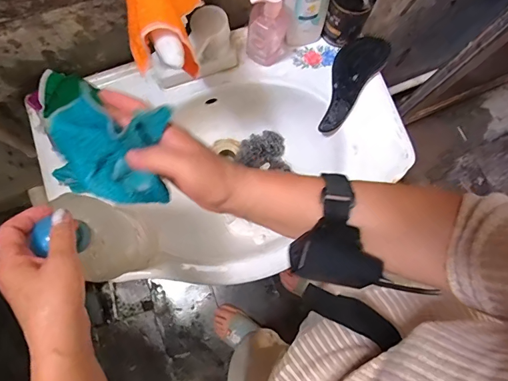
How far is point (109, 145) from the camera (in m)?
0.351
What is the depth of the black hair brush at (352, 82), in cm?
67.5
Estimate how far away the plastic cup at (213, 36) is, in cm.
64.2
